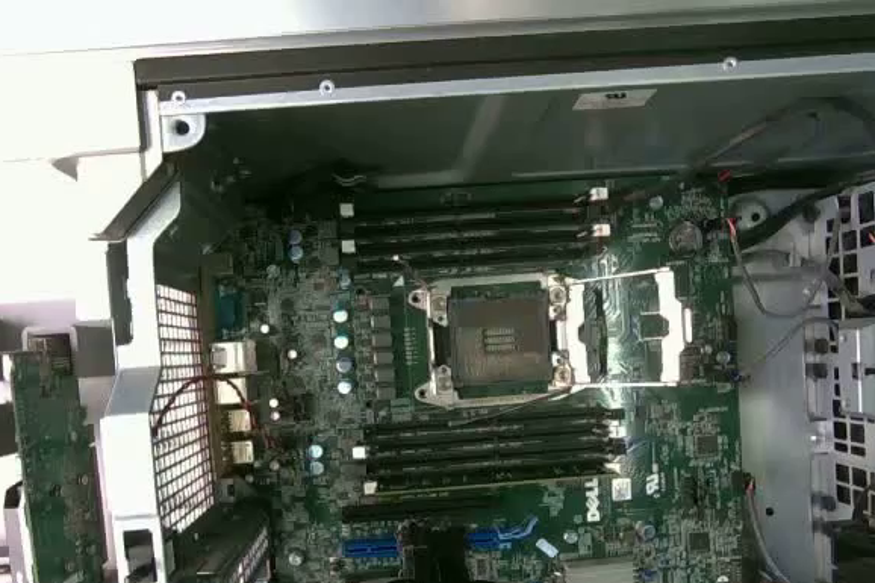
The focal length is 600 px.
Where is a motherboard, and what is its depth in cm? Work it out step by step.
Location: (495, 364)
Opposite edges: (223, 427), (738, 403)
Apparent size = √((738 - 223)² + (427 - 403)²) = 516 px
Actual size ≈ 30.4 cm
Distance = focal length × actual size / apparent size = 600 × 30.4 / 516 = 35.3 cm
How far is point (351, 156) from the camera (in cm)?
29.6
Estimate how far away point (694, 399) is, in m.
0.355
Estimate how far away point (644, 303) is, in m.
0.352
